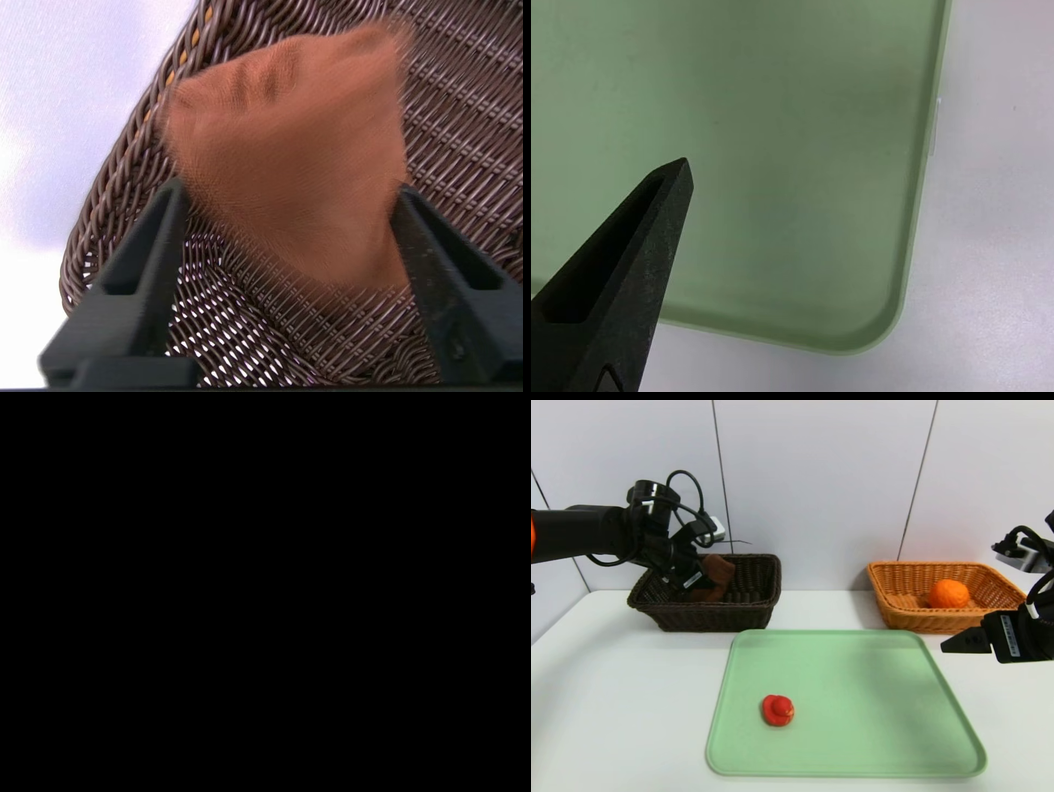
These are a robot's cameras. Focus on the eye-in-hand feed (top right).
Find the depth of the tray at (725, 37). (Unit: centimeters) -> Looks like 26.8 centimeters.
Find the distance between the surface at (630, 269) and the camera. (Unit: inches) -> Around 3.3 inches.
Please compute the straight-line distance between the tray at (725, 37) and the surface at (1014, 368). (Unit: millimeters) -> Around 237 millimeters.
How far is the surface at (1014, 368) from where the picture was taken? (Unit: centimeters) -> Roughly 25.1 centimeters.
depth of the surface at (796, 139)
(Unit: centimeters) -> Somewhere near 26.4 centimeters.
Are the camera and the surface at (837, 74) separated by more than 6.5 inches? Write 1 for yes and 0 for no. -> 1
